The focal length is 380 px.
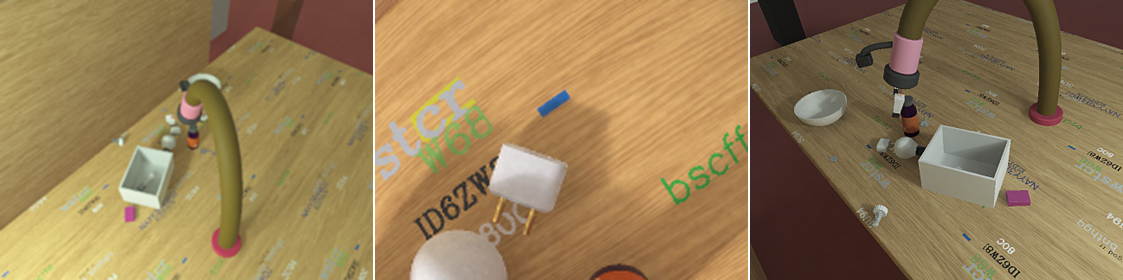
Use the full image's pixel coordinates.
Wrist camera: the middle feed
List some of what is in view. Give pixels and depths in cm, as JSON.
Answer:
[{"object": "plug", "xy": [526, 180], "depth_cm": 20.1}]

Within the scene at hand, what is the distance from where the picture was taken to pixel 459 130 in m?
0.229

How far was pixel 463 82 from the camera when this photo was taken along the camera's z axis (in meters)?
0.231

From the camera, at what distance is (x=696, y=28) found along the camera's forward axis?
21.7 cm

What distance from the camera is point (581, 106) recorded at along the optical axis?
0.221m

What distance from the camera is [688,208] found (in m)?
0.210

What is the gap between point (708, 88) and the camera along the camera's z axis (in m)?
0.214

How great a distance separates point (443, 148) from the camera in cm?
23.0
